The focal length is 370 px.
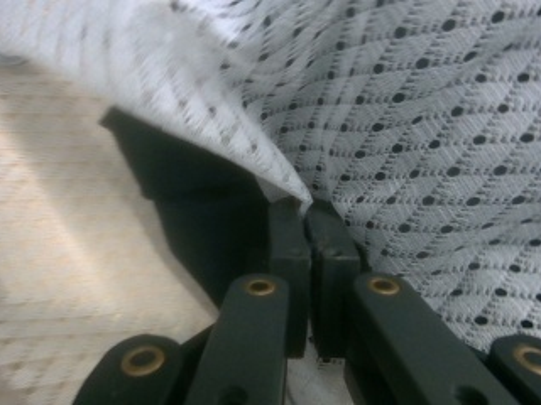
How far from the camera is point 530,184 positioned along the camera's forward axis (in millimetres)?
81

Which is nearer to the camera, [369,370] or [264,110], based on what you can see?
[369,370]

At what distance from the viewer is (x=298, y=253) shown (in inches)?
3.12

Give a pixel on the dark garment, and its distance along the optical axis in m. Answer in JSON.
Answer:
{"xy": [178, 178], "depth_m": 0.106}

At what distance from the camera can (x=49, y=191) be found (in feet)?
0.378

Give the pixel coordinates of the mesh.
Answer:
(457,127)

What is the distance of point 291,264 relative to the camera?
78mm

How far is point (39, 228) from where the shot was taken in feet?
0.363

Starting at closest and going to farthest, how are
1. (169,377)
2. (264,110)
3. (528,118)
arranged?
(169,377) < (528,118) < (264,110)

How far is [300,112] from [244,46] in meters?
0.022

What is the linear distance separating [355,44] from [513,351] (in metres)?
0.070

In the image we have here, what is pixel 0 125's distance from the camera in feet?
0.384

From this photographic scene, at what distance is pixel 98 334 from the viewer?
0.105 m

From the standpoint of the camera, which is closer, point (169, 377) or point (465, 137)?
point (169, 377)

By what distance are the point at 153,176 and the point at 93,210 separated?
0.093 feet

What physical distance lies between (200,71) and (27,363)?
91 mm

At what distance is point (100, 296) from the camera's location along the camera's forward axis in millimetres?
109

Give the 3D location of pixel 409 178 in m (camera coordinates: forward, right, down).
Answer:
(0.089, 0.034, -0.006)

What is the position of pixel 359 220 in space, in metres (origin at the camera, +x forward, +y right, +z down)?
(0.096, 0.023, 0.005)
